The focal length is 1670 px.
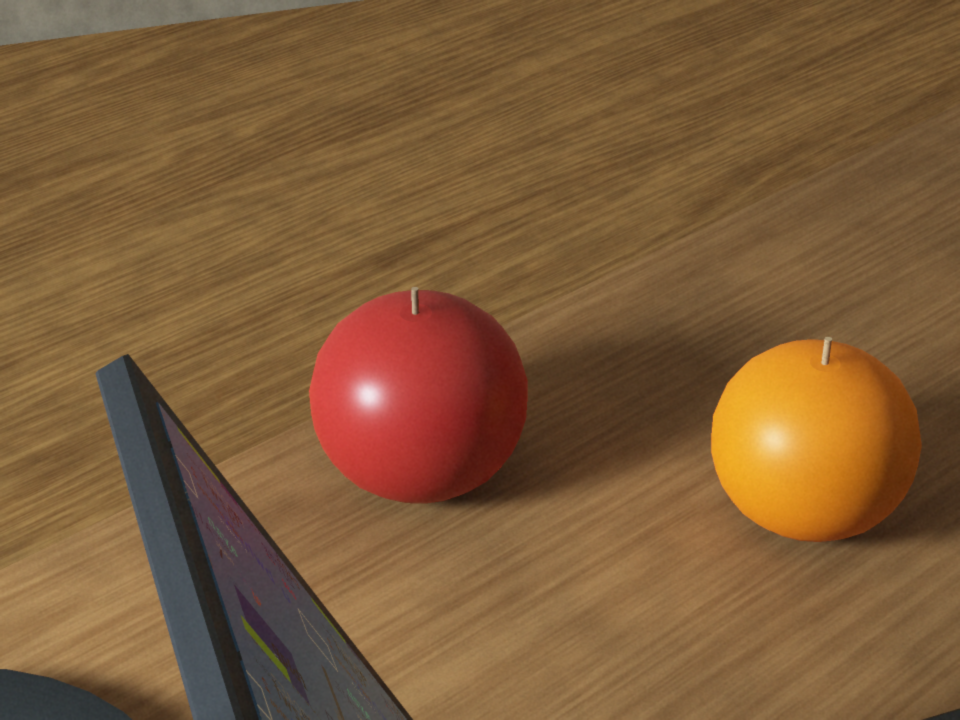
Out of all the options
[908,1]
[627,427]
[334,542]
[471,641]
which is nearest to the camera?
[471,641]

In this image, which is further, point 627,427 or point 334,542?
point 627,427

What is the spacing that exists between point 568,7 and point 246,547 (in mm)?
2752

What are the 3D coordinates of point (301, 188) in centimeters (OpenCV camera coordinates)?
(-26.6, -25.5, 248.1)

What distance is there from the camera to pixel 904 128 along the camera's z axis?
2.615 metres

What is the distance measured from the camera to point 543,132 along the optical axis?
2618mm

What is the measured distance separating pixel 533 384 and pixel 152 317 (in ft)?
5.217

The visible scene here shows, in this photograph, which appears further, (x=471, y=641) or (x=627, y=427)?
(x=627, y=427)

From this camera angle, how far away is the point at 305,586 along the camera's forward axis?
0.396m

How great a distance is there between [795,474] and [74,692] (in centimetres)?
24.6

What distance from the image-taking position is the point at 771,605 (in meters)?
0.576

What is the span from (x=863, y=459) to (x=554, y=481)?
0.406 ft

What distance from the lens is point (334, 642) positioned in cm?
38.7

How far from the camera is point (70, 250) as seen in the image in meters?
2.345

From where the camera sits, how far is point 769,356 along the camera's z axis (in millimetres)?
588

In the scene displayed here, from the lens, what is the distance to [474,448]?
1.921 ft

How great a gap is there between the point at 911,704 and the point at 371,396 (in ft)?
0.677

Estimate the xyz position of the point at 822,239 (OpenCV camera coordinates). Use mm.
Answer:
(159, -56, 772)

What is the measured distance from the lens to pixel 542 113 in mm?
2671

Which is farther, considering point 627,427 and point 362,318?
point 627,427

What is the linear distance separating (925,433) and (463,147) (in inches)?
77.56

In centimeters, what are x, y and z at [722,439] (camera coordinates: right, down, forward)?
(8.5, 2.8, 58.4)

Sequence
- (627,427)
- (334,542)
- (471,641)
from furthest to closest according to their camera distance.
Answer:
(627,427) > (334,542) > (471,641)
